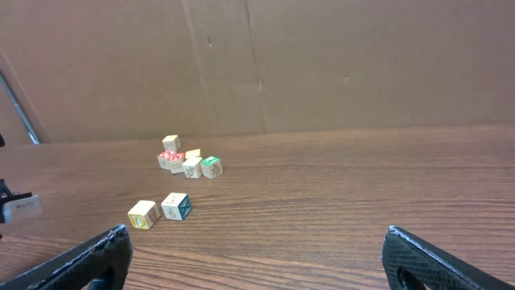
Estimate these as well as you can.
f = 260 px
Q1. Along the gripper's forward direction, how far do the fingertips have left to the block near (x=143, y=213)? (in centimeters) Digits only.
A1. 23.5

Q2. What is the projected distance from the fingertips to the cube near (x=212, y=163) along the approach direction? (in centimeters) Digits only.
A2. 35.8

Q3. Which way is the block near (x=143, y=213) from the gripper, left or right?
A3. left

